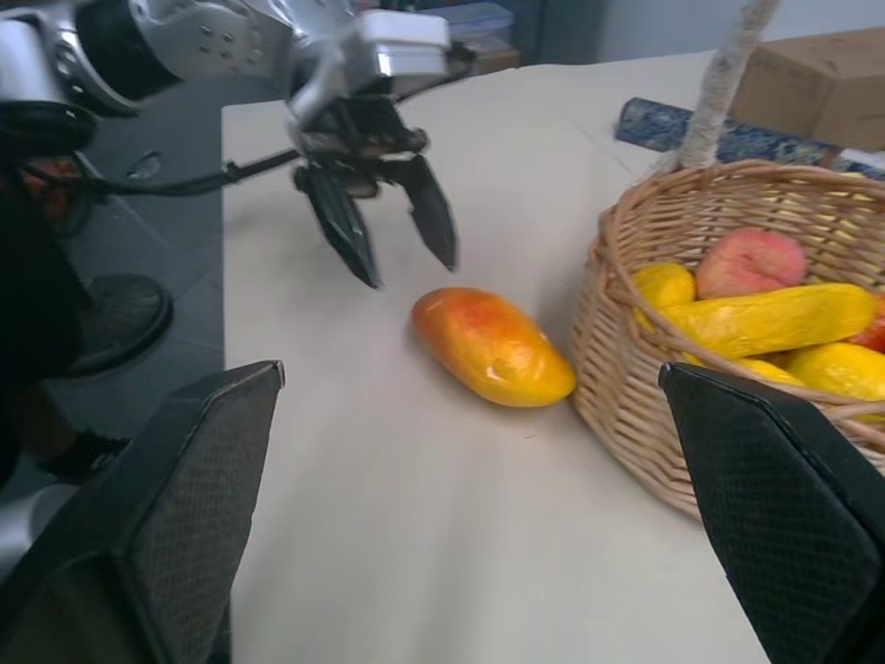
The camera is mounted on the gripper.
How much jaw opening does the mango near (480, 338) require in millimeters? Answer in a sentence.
My estimate is 51 mm.
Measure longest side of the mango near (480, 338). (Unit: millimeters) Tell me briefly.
Somewhere around 99 mm.
